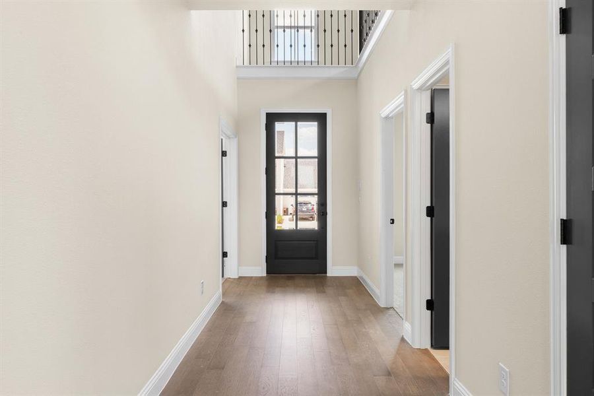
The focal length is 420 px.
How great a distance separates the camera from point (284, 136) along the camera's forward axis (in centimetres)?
612

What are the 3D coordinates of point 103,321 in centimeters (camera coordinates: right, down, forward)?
(-84, 53, 183)

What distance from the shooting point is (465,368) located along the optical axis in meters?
2.34

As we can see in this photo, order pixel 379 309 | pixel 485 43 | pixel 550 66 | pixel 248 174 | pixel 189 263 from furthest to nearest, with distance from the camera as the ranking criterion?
pixel 248 174, pixel 379 309, pixel 189 263, pixel 485 43, pixel 550 66

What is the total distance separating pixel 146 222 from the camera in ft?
7.82

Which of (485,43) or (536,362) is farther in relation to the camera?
(485,43)

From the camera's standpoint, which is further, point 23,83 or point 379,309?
point 379,309

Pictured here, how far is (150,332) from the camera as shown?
2428 millimetres

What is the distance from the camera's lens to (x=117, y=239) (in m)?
1.98

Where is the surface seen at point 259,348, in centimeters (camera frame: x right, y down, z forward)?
(-29, 117, 330)

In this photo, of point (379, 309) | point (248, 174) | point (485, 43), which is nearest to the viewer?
point (485, 43)

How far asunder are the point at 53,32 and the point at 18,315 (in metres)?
0.94

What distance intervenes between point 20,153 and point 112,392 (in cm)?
120

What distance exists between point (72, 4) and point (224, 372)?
2304mm

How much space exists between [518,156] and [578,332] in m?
0.72

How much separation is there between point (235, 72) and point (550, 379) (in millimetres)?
5317

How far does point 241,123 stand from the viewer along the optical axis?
6.11 meters

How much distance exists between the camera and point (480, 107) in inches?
84.4

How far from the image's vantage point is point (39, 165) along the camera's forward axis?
1.38m

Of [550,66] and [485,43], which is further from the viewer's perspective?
[485,43]

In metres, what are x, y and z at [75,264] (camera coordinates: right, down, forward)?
(-0.83, 0.25, 1.60)

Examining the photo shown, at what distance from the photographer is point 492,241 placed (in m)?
2.03

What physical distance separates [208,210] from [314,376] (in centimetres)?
198
